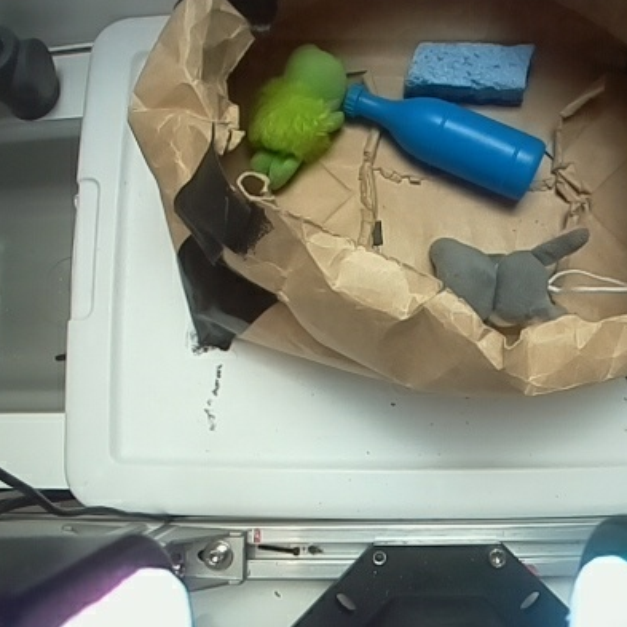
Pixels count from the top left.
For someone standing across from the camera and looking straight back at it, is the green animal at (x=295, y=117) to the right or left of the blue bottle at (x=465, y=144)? right
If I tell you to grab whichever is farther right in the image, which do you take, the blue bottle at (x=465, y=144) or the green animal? the blue bottle
